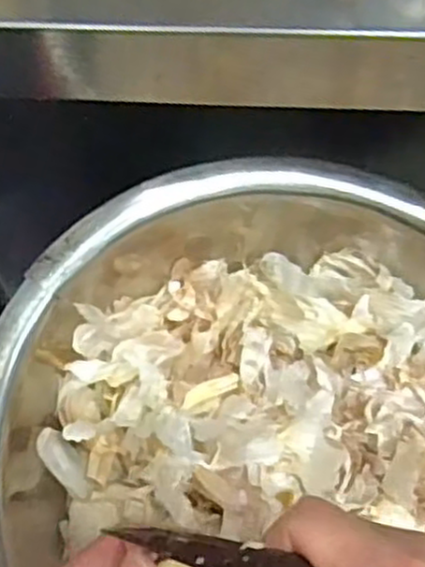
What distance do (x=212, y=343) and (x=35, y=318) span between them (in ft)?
0.346

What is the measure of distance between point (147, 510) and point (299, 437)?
0.090m

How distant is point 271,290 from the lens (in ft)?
1.451

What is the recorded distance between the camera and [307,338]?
0.425m

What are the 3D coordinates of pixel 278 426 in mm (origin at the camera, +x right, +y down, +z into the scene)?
(36, 78, 406)

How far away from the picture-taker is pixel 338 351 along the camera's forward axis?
0.427m

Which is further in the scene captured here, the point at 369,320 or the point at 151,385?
the point at 369,320

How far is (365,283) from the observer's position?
44.3 centimetres

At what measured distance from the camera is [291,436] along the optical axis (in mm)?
402

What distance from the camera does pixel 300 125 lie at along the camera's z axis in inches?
21.69

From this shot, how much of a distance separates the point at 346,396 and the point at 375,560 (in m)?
0.188

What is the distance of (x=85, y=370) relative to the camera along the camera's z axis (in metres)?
0.388

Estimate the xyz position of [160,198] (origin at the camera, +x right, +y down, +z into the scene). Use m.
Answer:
(-0.028, -0.045, 0.400)

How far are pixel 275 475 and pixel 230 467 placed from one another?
2.4cm

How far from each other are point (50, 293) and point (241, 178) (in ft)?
0.395

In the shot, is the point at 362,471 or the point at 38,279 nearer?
the point at 38,279

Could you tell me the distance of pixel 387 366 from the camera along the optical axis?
0.429 metres

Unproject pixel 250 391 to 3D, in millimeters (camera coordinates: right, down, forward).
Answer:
(21, 61, 417)

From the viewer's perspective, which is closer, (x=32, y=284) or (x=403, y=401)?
(x=32, y=284)

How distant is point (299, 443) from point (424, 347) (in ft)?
0.310

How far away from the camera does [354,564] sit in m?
0.239
